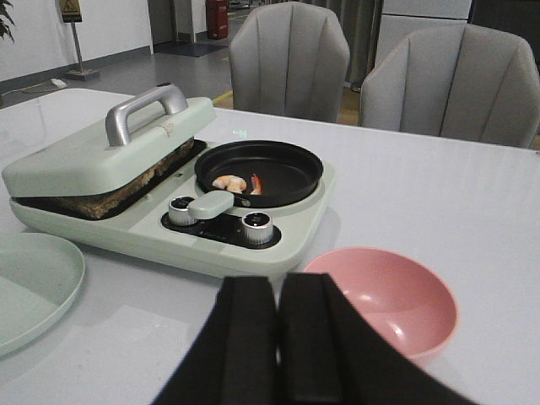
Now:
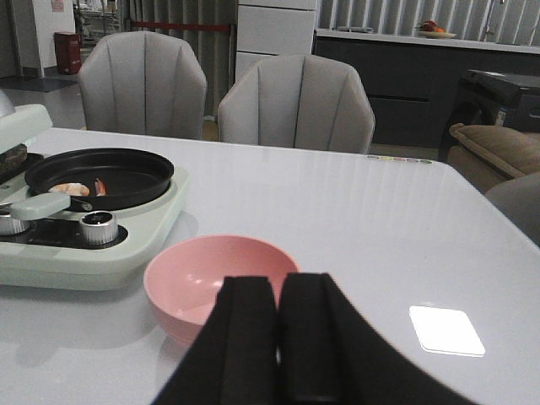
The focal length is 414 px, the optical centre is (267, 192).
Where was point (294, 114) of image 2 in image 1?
[446, 92]
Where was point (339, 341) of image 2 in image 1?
on the gripper
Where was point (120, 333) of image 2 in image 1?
hidden
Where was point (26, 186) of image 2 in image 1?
[194, 175]
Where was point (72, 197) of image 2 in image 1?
[234, 196]
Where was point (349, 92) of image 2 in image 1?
[517, 69]
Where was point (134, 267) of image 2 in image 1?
[286, 269]
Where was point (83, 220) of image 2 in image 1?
[244, 220]
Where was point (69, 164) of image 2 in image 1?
[229, 156]
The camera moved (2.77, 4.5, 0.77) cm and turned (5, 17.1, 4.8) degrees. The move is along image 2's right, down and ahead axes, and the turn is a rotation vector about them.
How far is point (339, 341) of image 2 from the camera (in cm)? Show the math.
Same point in image 1: it moves with the camera, so can't triangulate
Estimated depth: about 8.1 cm
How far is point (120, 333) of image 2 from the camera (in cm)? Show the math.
Same point in image 1: hidden, so can't triangulate
Estimated depth: about 36.2 cm
